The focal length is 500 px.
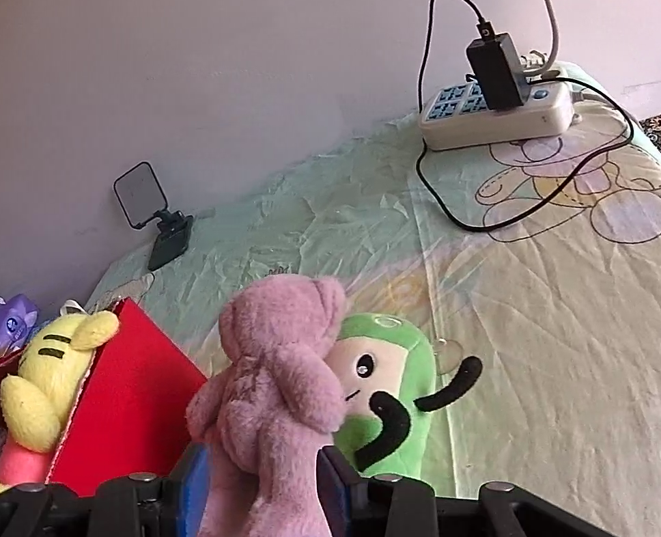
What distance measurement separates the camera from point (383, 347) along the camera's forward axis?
271 millimetres

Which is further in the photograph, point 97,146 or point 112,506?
point 97,146

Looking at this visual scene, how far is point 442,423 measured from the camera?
0.294 m

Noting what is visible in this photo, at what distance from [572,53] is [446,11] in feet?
0.571

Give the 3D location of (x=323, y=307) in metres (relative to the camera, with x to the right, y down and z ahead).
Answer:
(-0.004, 0.020, 0.268)

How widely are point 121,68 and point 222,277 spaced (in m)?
0.335

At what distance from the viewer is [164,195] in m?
0.703

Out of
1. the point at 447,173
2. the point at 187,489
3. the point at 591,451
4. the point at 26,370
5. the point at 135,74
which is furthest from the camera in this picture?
the point at 135,74

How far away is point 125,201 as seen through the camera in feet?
2.326

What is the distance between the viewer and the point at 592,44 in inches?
21.93

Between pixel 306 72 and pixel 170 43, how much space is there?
182 millimetres

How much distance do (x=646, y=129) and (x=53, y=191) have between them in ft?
2.976

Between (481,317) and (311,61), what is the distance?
42.1 centimetres

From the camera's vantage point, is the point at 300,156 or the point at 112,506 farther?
the point at 300,156

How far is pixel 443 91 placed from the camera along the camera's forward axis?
56.4 cm

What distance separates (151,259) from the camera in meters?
0.721

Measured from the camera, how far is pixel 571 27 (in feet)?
1.801

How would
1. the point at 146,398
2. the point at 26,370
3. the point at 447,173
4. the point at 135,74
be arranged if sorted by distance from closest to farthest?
1. the point at 26,370
2. the point at 146,398
3. the point at 447,173
4. the point at 135,74

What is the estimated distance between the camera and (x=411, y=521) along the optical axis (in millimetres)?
76

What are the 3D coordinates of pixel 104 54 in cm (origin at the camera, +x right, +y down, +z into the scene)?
(-29.7, -30.4, 61.0)

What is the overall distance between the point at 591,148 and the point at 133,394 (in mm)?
427

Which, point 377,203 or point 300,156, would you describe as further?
point 300,156

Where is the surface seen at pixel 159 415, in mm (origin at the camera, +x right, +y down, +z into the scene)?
(-114, 98, 320)
